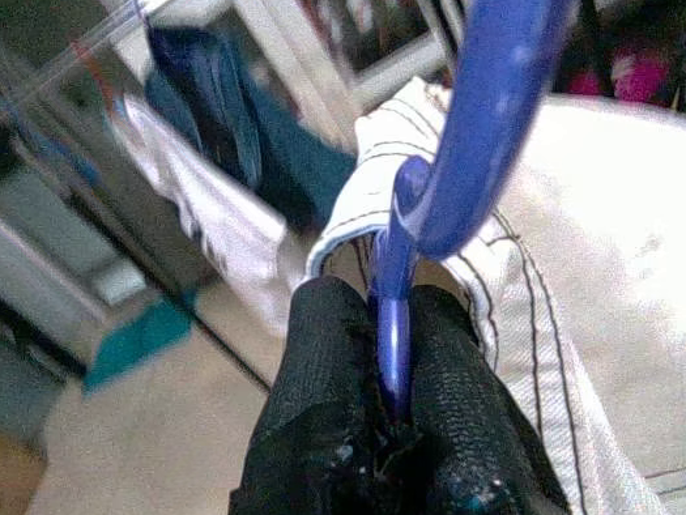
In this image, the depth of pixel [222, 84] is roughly 0.755 metres.
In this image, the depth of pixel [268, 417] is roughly 0.065 metres.
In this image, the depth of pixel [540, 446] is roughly 0.063 metres.
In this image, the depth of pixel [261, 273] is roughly 0.846 metres.
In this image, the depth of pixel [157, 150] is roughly 0.811 metres.
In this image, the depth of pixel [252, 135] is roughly 0.791 metres.
